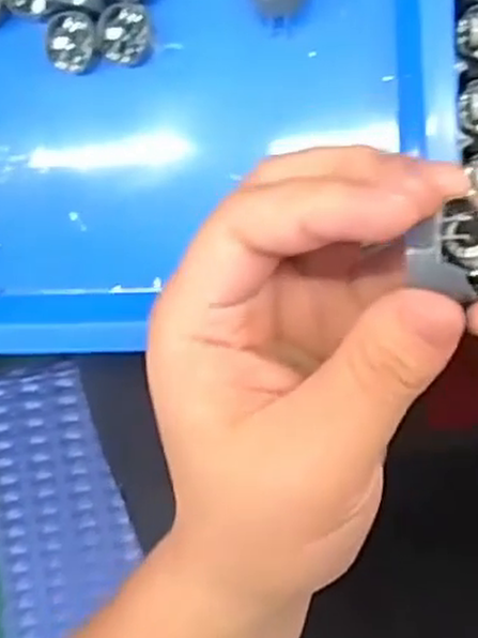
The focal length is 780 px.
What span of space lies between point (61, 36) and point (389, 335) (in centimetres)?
26.0

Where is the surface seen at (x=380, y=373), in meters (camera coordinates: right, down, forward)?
(0.034, 0.013, 0.189)

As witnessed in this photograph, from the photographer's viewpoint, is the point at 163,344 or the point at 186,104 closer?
the point at 163,344

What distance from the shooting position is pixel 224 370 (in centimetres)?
20.5

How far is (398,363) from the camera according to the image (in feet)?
0.613

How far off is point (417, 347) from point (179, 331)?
6.3 cm

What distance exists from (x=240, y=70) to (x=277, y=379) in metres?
0.216

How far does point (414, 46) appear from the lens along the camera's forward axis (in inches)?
12.83

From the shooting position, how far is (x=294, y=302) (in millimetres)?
224

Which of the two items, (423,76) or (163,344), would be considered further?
(423,76)

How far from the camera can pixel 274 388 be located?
0.674 feet

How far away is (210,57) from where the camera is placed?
1.222 ft

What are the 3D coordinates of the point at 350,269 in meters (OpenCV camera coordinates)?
(0.033, -0.015, 0.232)

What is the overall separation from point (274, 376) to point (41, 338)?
0.216 meters

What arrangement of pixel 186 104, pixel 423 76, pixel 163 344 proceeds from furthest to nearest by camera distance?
pixel 186 104, pixel 423 76, pixel 163 344

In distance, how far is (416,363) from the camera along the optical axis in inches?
7.36

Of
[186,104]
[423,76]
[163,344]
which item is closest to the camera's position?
[163,344]

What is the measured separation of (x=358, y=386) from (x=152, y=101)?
23.8 centimetres

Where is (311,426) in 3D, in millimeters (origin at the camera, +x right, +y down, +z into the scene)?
(18, 26, 195)

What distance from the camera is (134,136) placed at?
1.266ft

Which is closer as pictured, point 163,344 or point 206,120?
point 163,344

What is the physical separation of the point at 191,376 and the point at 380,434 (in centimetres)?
5.1

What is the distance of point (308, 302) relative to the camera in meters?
0.225
